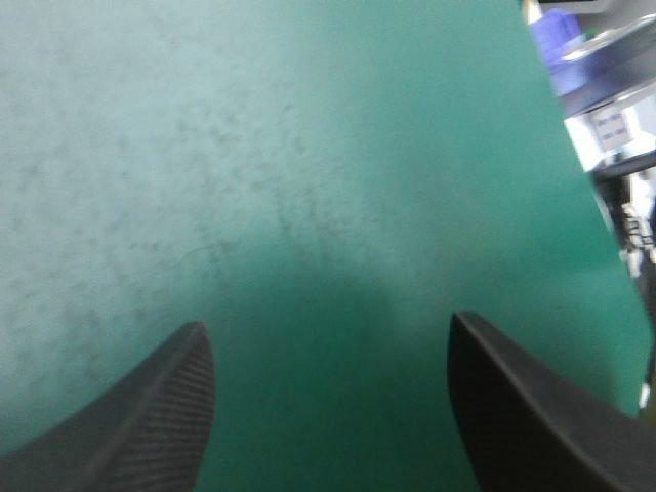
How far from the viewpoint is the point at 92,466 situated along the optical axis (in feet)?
0.212

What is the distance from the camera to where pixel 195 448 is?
0.104 m

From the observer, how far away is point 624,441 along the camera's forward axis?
0.221 ft

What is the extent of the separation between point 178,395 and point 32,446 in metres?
0.028

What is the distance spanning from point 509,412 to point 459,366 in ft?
0.080

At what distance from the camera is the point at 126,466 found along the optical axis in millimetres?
72

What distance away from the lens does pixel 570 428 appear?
71 mm

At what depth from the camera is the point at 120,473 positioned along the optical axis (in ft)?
0.229

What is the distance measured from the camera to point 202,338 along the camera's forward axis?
4.29 inches

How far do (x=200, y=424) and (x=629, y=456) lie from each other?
7.9cm

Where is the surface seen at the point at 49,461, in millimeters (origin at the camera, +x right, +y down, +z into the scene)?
(-35, 31, 66)

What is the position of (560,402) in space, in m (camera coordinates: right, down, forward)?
(0.036, 0.028, 0.079)

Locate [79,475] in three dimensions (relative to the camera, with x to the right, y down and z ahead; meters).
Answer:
(-0.030, 0.031, 0.063)

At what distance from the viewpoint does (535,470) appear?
0.250 feet

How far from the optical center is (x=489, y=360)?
0.094 m
